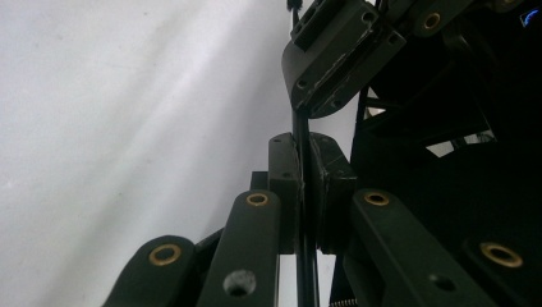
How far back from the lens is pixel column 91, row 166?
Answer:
12.0 cm
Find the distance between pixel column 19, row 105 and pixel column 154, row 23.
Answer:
8.2 cm
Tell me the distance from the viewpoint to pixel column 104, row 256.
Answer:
11.4 cm
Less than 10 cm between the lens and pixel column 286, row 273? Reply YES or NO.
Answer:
NO
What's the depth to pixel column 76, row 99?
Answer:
12.3 cm
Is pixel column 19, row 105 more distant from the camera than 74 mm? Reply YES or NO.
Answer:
YES
